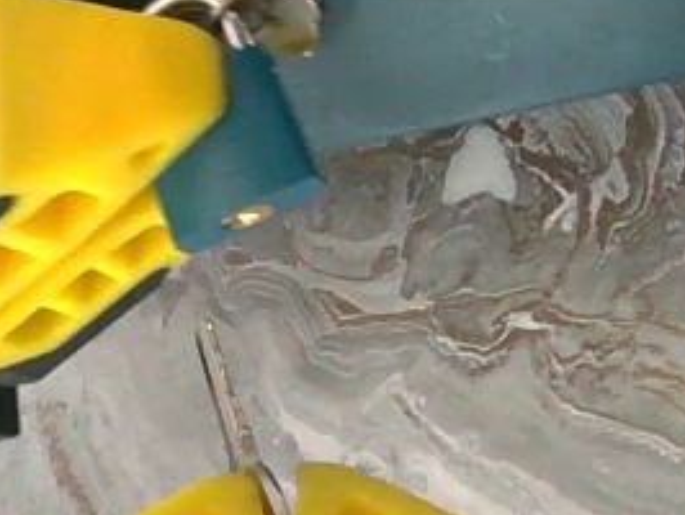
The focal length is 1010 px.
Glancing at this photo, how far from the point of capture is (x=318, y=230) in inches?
10.38

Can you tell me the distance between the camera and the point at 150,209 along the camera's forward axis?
0.16 metres

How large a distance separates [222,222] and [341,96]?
5.1 cm

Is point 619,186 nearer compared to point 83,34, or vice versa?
point 83,34

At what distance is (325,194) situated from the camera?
0.26 m

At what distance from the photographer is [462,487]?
210mm

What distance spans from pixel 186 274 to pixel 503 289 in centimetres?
13.1

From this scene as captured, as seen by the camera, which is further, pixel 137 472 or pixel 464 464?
pixel 137 472

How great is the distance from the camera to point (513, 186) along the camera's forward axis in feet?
0.70

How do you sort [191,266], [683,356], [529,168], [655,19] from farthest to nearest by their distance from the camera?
[191,266]
[529,168]
[683,356]
[655,19]

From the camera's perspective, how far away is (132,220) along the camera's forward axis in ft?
0.51

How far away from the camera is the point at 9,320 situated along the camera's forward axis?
0.526ft

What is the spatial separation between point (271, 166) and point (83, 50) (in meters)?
0.03

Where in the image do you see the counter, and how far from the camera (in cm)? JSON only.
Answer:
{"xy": [675, 302], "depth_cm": 18.0}

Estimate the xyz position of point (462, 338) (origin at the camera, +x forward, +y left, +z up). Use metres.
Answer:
(0.218, -0.025, -0.017)

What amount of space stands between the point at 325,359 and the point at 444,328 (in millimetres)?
40

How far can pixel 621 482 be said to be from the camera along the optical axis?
0.600 feet

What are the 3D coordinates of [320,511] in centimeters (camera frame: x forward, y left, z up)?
(8.6, 0.2, -2.1)
